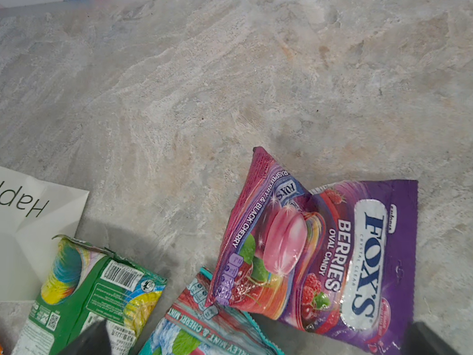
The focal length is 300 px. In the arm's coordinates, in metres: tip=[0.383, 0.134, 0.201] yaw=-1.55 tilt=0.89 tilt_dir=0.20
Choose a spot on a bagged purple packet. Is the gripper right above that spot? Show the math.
Bagged purple packet: at (318, 253)
Where the gripper would land: (299, 318)
Gap right in the image ≈ 0.019 m
Gap up in the image ≈ 0.043 m
Image right, in the arm's axes = (cos(yaw), sin(yaw)) = (cos(-1.55), sin(-1.55)) = (0.021, -1.000)
Image up, in the arm's axes = (-sin(yaw), cos(yaw)) = (1.000, 0.021)
Move = gap right · image right + gap up · image up = 0.019 · (0.021, -1.000) + 0.043 · (1.000, 0.021) = (0.043, -0.018) m
New position = tip + move = (0.383, 0.134) + (0.043, -0.018) = (0.426, 0.116) m
Distance to move = √(0.043² + (-0.018)²) = 0.047 m
Lined up (within 0.02 m)? 0.047 ≥ 0.02, so no
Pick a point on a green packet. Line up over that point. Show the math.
Green packet: at (96, 287)
Where the gripper would land: (299, 318)
Gap right in the image ≈ -0.181 m
Gap up in the image ≈ 0.024 m
Image right, in the arm's axes = (cos(yaw), sin(yaw)) = (cos(-1.55), sin(-1.55)) = (0.021, -1.000)
Image up, in the arm's axes = (-sin(yaw), cos(yaw)) = (1.000, 0.021)
Move = gap right · image right + gap up · image up = -0.181 · (0.021, -1.000) + 0.024 · (1.000, 0.021) = (0.020, 0.182) m
New position = tip + move = (0.383, 0.134) + (0.020, 0.182) = (0.403, 0.316) m
Distance to move = √(0.020² + 0.182²) = 0.183 m
Already lined up (within 0.02 m)? 0.183 ≥ 0.02, so no
